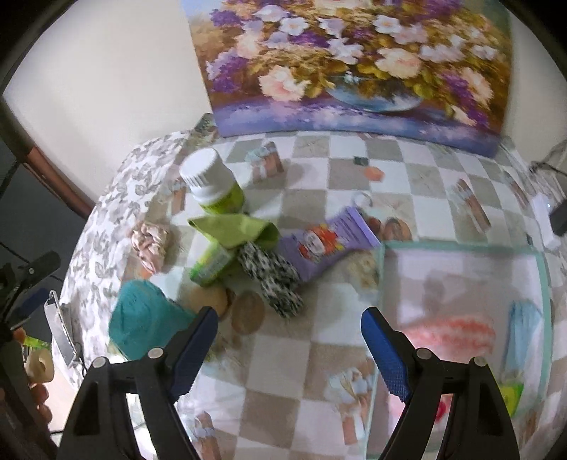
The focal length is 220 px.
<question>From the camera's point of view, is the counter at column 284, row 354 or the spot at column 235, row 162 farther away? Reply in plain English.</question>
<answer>Checking the spot at column 235, row 162 against the counter at column 284, row 354, the farther from the camera turns out to be the spot at column 235, row 162.</answer>
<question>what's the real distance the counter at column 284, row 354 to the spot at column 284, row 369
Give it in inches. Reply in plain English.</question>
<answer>The counter at column 284, row 354 and the spot at column 284, row 369 are 0.7 in apart.</answer>
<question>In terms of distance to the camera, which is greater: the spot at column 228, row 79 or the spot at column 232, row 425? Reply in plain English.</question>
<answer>From the camera's viewpoint, the farther of the spot at column 228, row 79 and the spot at column 232, row 425 is the spot at column 228, row 79.</answer>
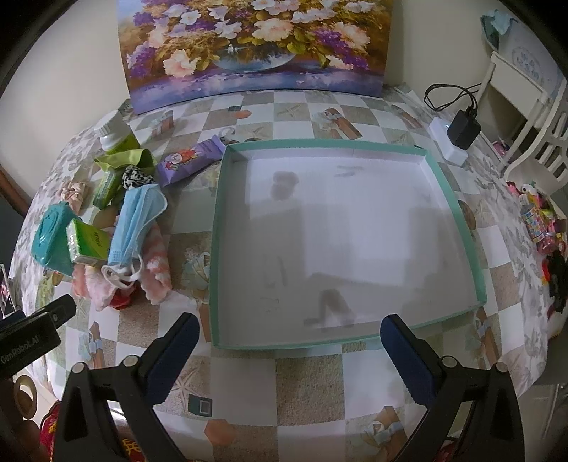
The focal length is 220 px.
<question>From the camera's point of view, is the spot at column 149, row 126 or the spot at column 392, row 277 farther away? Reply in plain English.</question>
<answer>Checking the spot at column 392, row 277 against the spot at column 149, row 126, the farther from the camera turns out to be the spot at column 149, row 126.</answer>
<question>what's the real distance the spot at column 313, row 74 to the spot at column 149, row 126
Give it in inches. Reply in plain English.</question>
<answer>The spot at column 313, row 74 and the spot at column 149, row 126 are 14.1 in apart.</answer>
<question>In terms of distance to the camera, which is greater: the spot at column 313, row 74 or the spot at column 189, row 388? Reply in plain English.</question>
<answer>From the camera's viewpoint, the farther of the spot at column 313, row 74 and the spot at column 189, row 388 is the spot at column 313, row 74.</answer>
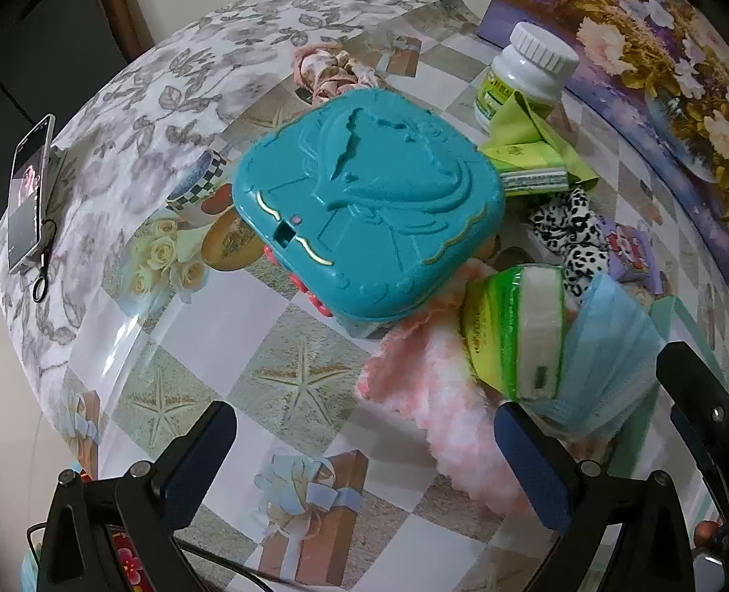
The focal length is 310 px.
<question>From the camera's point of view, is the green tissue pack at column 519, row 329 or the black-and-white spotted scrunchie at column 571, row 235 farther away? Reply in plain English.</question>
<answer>Checking the black-and-white spotted scrunchie at column 571, row 235 against the green tissue pack at column 519, row 329, the farther from the camera turns out to be the black-and-white spotted scrunchie.</answer>
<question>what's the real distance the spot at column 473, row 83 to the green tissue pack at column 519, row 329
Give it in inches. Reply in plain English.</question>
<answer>The spot at column 473, row 83 and the green tissue pack at column 519, row 329 are 10.7 in apart.</answer>
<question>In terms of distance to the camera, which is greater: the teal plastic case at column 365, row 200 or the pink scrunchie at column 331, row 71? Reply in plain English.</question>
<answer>From the camera's viewpoint, the farther of the teal plastic case at column 365, row 200 and the pink scrunchie at column 331, row 71 is the pink scrunchie.</answer>
